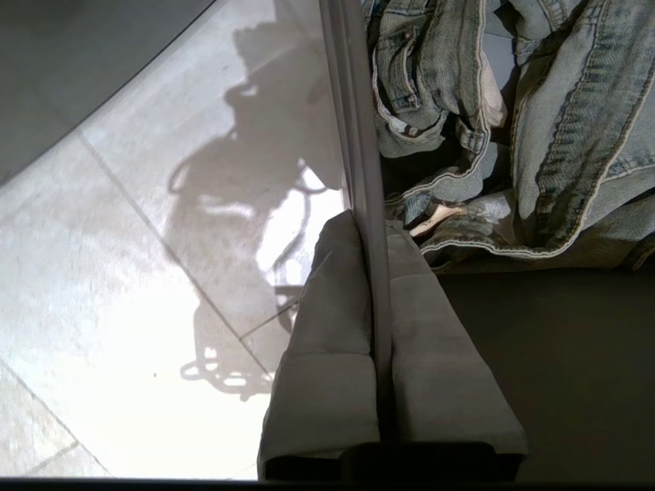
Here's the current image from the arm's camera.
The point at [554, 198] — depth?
I'd say 11.5 inches.
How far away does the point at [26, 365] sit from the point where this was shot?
I'd estimate 25.8 inches.
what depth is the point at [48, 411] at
Looks like 24.3 inches.
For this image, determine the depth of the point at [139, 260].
Around 23.8 inches.
